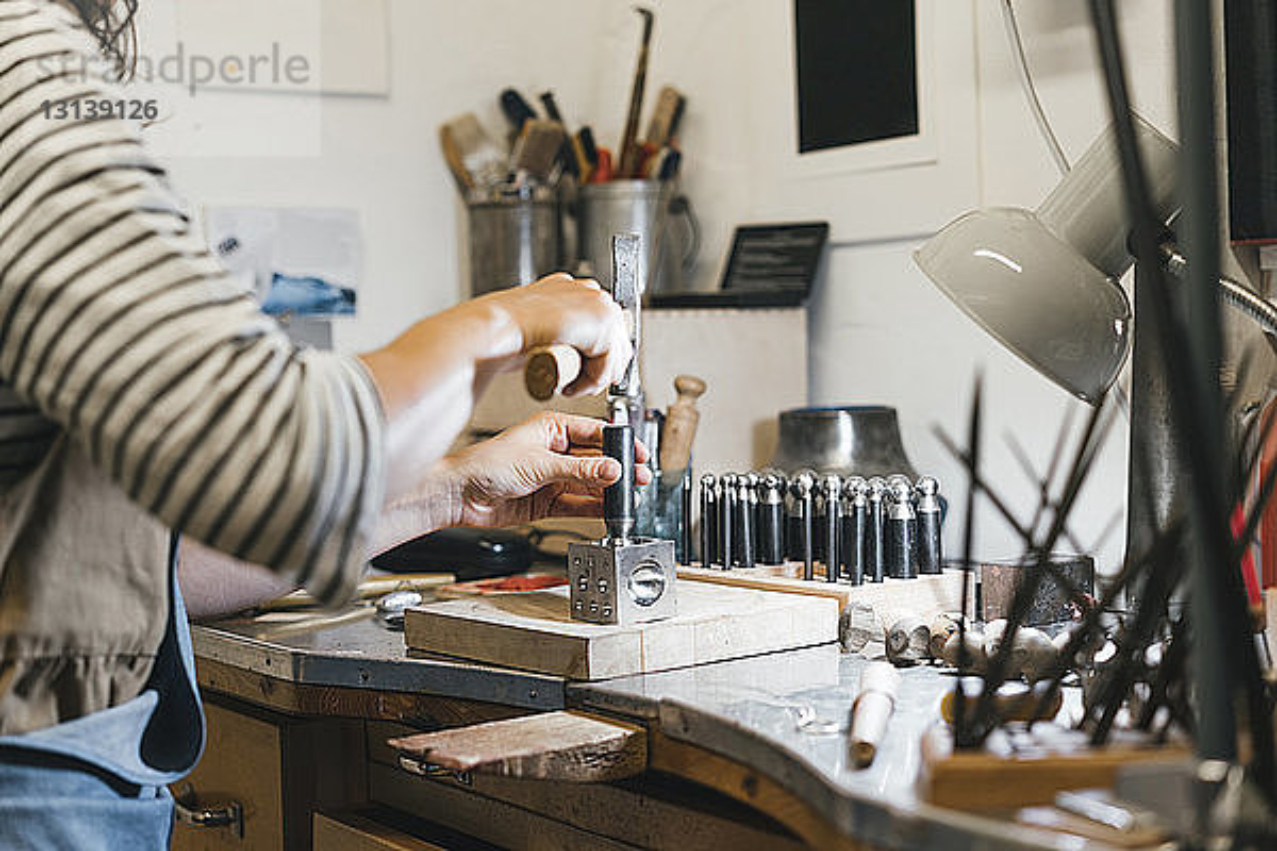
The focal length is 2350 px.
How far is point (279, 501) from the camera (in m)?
0.960
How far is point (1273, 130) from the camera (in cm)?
138.9
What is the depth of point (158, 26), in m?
1.811
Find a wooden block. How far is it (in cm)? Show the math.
Pixel: (618, 647)
Endpoints: (405, 639), (835, 626)
Apparent size = √((835 - 405)² + (639 - 626)²) = 430 px
Actual size ≈ 24.0 cm
Distance from the camera = focal length · actual size / apparent size = 2350 · 24.0 / 430 = 131.2 cm
